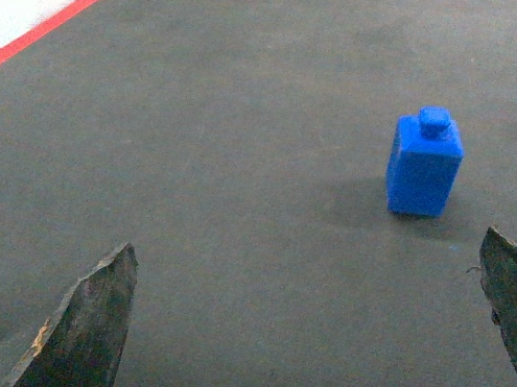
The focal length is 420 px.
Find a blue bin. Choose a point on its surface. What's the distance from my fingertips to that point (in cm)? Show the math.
Where the fingertips would meet: pixel (306, 259), depth ≈ 10.0 cm
Blue bin: pixel (428, 152), depth ≈ 31.4 cm
Forward = object depth - fingertip depth = 31.4 - 10.0 = 21.4 cm
Right of the fingertips ≈ 11.0 cm
Down from the fingertips ≈ -3.1 cm
Straight-line distance = sqrt(forward^2 + right^2 + down^2) = sqrt(21.4^2 + 11.0^2 + (-3.1)^2) = 24.3 cm
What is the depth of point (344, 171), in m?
0.407
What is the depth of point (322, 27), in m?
0.682
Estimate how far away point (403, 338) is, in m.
0.282
